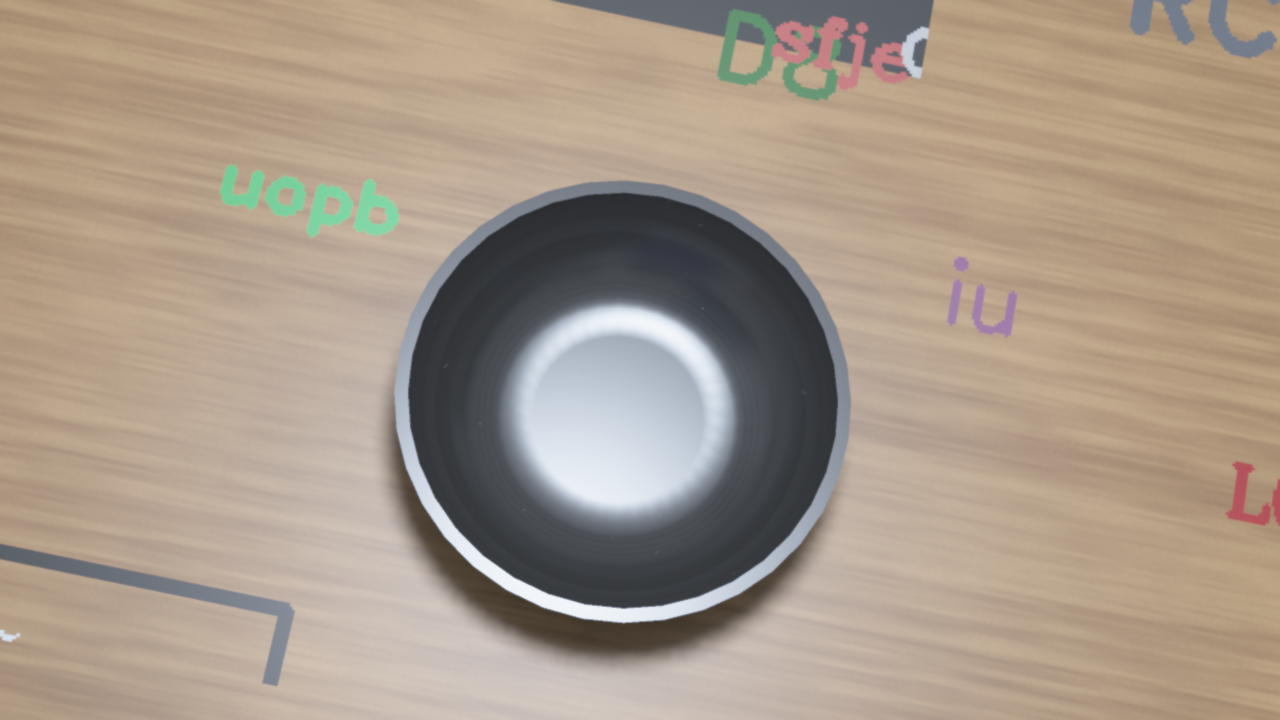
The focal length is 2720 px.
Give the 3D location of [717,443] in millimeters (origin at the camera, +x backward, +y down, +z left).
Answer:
(-637, 20, -18)

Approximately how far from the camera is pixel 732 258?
0.64 m

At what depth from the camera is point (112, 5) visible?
2.163 ft

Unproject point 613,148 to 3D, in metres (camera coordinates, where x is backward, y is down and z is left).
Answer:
(-0.659, -0.051, 0.006)

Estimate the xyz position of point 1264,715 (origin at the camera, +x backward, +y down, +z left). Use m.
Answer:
(-0.633, 0.083, -0.145)

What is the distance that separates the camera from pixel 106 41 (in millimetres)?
657

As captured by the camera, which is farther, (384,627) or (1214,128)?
(1214,128)

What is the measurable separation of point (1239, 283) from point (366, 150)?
0.702 ft

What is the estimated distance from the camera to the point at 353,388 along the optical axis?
2.092 ft

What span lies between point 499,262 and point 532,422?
0.04 m

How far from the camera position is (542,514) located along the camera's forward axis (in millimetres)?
628

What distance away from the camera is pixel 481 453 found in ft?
2.07

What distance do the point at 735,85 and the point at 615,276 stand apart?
6.0 centimetres

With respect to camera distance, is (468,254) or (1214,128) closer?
(468,254)

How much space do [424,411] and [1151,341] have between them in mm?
177

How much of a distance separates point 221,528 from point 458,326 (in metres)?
0.07

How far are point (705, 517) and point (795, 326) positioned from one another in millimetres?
49

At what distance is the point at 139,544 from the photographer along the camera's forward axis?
62.4cm

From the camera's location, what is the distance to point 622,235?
2.098 ft

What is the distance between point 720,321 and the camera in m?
0.64

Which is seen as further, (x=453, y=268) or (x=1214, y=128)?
(x=1214, y=128)
